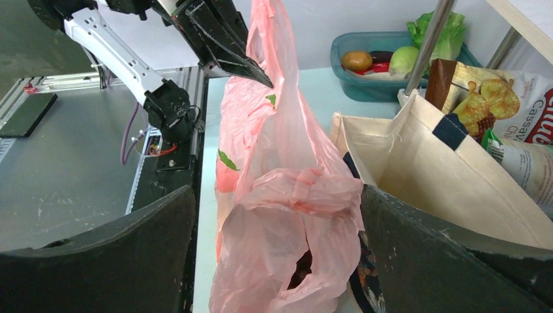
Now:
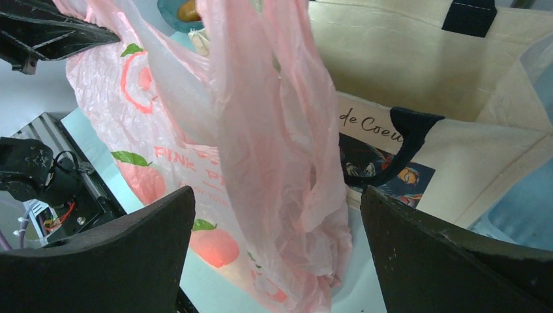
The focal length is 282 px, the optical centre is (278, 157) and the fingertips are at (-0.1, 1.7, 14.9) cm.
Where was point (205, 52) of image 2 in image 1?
[336, 135]
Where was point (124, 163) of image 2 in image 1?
[221, 161]
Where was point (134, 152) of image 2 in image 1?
[231, 159]
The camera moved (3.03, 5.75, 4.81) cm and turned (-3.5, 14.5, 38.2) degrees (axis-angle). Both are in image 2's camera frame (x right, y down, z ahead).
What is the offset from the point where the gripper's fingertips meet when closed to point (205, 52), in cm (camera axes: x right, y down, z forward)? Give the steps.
Match in image 1: (336, 135)
Lens distortion: small
Without the rotation = (336, 135) rotated by (3.5, -14.5, -38.2) degrees = (238, 111)
Shift in y = 111 − 52 = 59 px
Pixels from centre = 111 − 157 = -46 px
Depth = (focal length × move down − pixels from centre × move ahead) / shift = (282 × 5.75 − (-46) × 4.81) / 59 = (1621.5 − (-221.26)) / 59 = 1842.76 / 59 = 31.2 cm
Right of the camera = (x − centre x) × depth / focal length = (205 − 278) × 31.2 / 282 = -8.1 cm
Down from the camera = (y − centre y) × depth / focal length = (52 − 157) × 31.2 / 282 = -11.6 cm
From the fingertips = (right, down, depth) − fingertips = (-8.1, -11.6, 31.2) − (-0.1, 1.7, 14.9) = (-8.0, -13.3, 16.3) cm
Between the fingers? no
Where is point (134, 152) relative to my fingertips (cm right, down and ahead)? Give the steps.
Match in image 1: (231, 159)
Lens distortion: small
Without the rotation = (231, 159) rotated by (3.5, -14.5, -38.2) degrees = (165, 197)
Shift in y = 197 − 152 = 45 px
Pixels from centre = 197 − 157 = 40 px
Depth = (focal length × move down − pixels from centre × move ahead) / shift = (282 × 5.75 − 40 × 4.81) / 45 = (1621.5 − 192.4) / 45 = 1429.1 / 45 = 31.8 cm
Right of the camera ≈ -16.4 cm
Down from the camera ≈ -0.6 cm
From the fingertips = (right, down, depth) − fingertips = (-16.4, -0.6, 31.8) − (-0.1, 1.7, 14.9) = (-16.3, -2.3, 16.9) cm
Between the fingers? no
